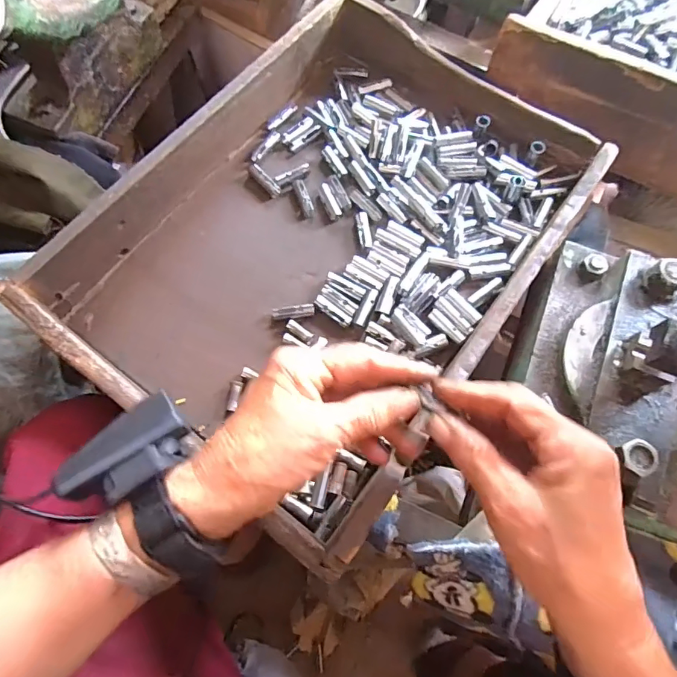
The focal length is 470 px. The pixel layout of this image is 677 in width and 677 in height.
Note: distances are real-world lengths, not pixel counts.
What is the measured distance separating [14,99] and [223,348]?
39.1 centimetres

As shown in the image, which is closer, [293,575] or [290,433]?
[290,433]

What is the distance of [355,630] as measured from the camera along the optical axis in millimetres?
722

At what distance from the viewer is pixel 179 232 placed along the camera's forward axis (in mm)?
447

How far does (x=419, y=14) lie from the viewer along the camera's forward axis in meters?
0.981

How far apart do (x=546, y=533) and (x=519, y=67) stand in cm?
48.6

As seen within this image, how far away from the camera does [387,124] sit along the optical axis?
48.7cm

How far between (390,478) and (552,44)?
0.458 m

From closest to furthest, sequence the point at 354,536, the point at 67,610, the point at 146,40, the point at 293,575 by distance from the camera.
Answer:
the point at 67,610, the point at 354,536, the point at 146,40, the point at 293,575

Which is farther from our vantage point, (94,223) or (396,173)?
(396,173)

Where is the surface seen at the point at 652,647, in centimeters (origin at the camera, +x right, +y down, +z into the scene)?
(14.2, 14.0, 22.2)

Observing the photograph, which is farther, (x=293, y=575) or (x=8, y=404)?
(x=293, y=575)

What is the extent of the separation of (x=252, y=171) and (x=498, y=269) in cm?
25.7

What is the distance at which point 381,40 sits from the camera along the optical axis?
0.504m

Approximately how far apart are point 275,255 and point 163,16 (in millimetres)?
434

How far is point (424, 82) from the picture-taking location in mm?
508

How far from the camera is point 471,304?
0.428m

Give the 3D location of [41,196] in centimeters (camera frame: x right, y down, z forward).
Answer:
(-31.5, -15.1, 49.2)

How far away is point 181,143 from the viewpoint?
403 mm

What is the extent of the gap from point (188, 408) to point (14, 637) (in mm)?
193

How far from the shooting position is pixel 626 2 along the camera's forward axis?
59.0cm

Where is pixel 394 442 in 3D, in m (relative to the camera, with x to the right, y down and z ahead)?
(0.033, 0.062, 0.285)

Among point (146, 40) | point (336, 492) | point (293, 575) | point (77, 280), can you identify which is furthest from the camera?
point (293, 575)
